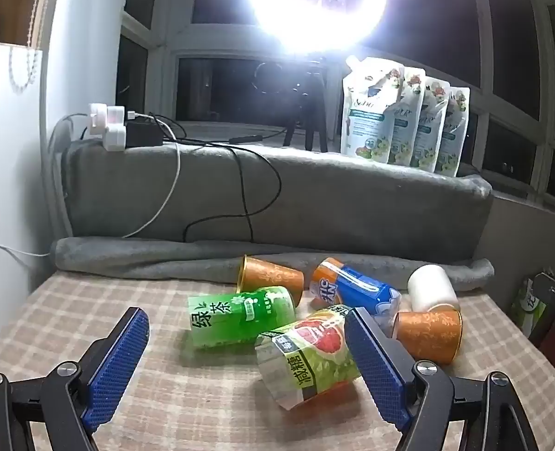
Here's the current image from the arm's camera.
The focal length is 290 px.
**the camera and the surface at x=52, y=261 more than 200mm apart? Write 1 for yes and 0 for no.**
1

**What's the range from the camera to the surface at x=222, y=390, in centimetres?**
Roughly 24.9cm

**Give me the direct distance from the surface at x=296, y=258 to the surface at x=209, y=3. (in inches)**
Roughly 44.3in

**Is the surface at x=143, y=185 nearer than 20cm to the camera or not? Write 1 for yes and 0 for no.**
0

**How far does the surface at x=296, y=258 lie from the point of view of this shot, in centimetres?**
Roughly 43.7cm

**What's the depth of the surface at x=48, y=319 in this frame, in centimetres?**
Roughly 27.2cm

